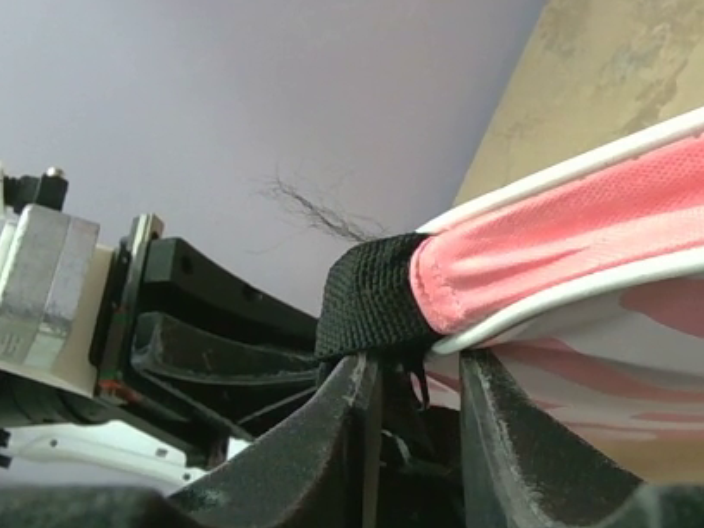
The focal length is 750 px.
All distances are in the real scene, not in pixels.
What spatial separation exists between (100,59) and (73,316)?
1.822 ft

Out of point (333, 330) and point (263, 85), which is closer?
point (333, 330)

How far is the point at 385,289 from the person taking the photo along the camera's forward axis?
13.8 cm

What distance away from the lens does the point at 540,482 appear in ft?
0.25

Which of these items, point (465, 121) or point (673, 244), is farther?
point (465, 121)

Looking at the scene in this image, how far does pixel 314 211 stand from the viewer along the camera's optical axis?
0.81 meters

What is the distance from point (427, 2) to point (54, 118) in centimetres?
39.7

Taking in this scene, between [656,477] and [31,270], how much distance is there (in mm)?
326

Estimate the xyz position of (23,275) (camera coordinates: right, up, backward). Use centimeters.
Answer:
(-10.5, -0.4, -25.2)

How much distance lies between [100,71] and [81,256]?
0.55 m

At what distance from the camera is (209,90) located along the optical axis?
2.574 ft

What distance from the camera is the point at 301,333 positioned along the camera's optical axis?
32.8 cm

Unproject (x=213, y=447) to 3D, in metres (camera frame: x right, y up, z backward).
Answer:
(-0.063, -0.084, -0.348)

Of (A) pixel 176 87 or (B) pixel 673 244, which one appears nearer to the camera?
(B) pixel 673 244

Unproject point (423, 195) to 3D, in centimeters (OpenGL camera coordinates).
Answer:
(8.3, 7.7, -85.3)

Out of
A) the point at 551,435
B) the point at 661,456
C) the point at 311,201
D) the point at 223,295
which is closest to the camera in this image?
the point at 551,435

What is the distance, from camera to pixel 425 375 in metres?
0.14

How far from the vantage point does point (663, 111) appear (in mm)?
516

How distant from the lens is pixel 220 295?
1.024ft

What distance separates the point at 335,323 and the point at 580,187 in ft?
0.18

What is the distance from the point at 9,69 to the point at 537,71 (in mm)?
509

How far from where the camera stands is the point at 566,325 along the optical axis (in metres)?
0.13

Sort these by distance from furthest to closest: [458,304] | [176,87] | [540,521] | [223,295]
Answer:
[176,87] → [223,295] → [458,304] → [540,521]
